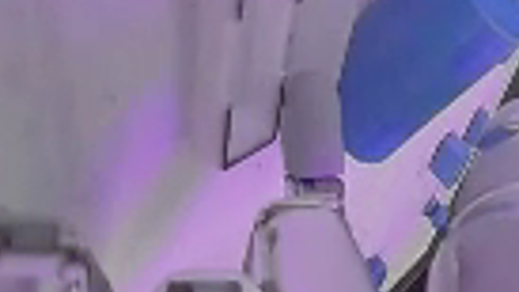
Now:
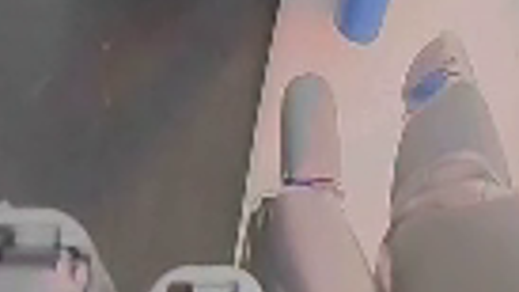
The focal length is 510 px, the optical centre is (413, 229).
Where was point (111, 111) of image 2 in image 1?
out of view
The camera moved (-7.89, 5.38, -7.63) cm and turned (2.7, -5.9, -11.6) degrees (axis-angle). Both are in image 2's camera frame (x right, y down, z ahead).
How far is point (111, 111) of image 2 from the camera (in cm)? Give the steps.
Same point in image 1: out of view, so can't triangulate
Depth by eye ≈ 12.3 cm
